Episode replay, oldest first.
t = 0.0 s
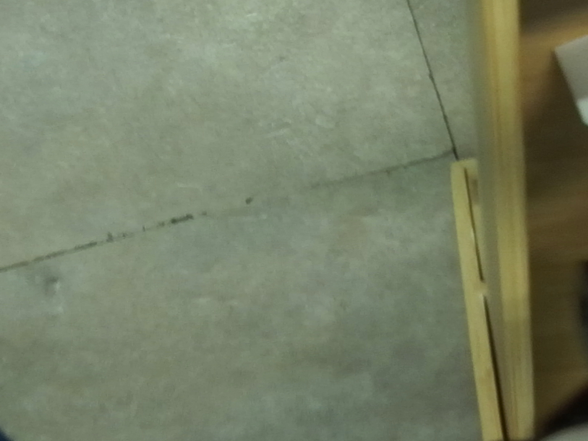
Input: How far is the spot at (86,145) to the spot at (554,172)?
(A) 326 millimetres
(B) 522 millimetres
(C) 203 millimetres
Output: (C) 203 millimetres
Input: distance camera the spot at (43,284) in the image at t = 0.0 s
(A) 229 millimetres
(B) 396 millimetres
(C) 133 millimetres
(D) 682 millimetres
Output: (B) 396 millimetres
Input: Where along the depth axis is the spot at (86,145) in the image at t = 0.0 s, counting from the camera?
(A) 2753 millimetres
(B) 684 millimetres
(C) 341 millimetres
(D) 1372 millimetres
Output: (C) 341 millimetres
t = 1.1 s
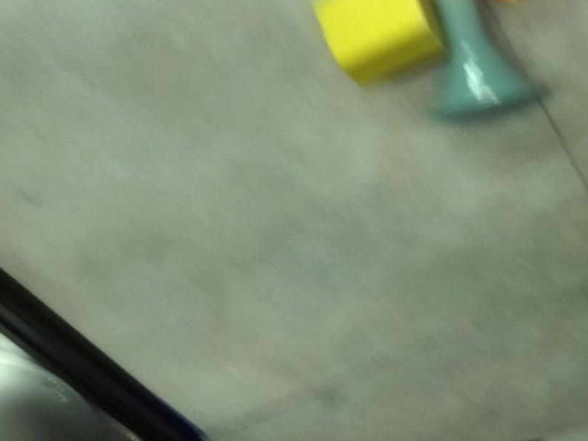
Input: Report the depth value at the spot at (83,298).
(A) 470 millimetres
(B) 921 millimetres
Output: (A) 470 millimetres
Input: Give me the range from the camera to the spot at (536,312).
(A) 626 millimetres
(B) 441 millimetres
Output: (B) 441 millimetres
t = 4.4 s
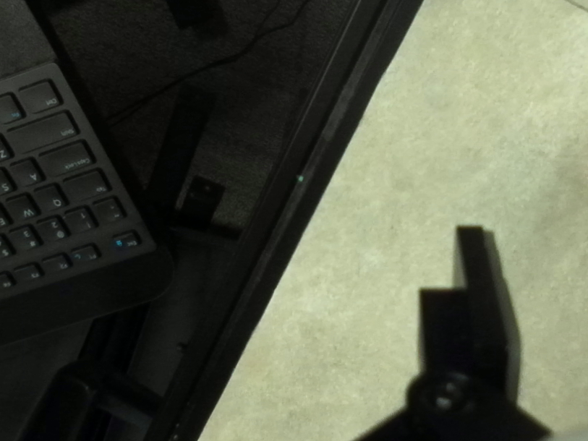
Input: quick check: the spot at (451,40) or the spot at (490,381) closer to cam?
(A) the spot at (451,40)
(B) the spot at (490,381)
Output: (B) the spot at (490,381)
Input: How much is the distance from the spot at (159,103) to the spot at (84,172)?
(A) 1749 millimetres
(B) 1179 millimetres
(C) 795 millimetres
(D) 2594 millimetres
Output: (C) 795 millimetres
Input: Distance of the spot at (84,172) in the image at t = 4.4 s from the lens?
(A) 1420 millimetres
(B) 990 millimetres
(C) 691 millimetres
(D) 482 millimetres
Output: (D) 482 millimetres
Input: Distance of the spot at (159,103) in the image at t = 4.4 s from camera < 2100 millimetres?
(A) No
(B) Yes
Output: (B) Yes
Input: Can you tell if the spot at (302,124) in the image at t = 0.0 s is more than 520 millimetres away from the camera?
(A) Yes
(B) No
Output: (B) No
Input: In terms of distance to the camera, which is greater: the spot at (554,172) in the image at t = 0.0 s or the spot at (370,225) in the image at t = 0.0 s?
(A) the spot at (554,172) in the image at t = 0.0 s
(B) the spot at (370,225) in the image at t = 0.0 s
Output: (B) the spot at (370,225) in the image at t = 0.0 s
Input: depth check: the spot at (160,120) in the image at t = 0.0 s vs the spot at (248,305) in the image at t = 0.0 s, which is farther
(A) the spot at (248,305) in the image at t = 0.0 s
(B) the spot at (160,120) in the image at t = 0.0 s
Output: (A) the spot at (248,305) in the image at t = 0.0 s
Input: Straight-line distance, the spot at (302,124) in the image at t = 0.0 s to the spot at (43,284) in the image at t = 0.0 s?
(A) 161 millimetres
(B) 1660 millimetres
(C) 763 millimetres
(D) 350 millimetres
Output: (A) 161 millimetres
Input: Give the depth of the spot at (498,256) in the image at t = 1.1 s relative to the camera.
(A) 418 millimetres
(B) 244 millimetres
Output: (A) 418 millimetres
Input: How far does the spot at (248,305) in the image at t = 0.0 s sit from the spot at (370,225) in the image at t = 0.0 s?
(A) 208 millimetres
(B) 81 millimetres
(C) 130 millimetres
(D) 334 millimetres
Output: (B) 81 millimetres
